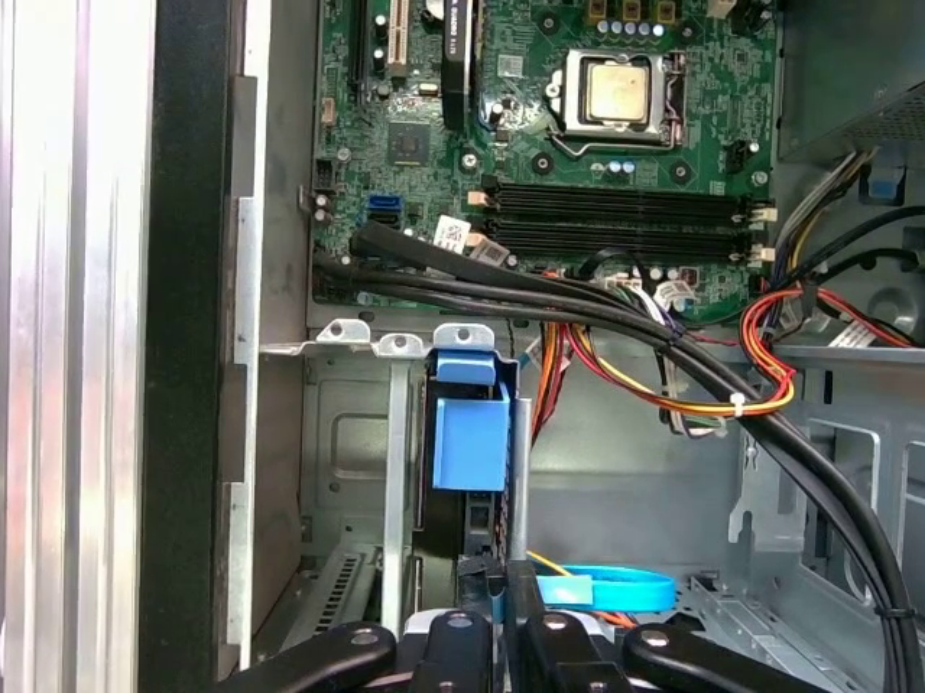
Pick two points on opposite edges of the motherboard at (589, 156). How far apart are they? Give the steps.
Real span ≈ 24.5 cm
Opposite edges: (316, 149), (771, 161)
Apparent span = √((771 - 316)² + (161 - 149)²) = 455 px
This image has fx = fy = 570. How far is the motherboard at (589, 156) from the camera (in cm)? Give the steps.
Depth = focal length × real span / apparent span = 570 × 24.5 / 455 = 30.7 cm
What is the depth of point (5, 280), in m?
0.311
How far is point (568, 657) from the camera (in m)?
0.092
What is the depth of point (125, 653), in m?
0.317
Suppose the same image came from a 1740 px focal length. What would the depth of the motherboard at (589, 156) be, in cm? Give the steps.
Depth = focal length × real span / apparent span = 1740 × 24.5 / 455 = 93.7 cm
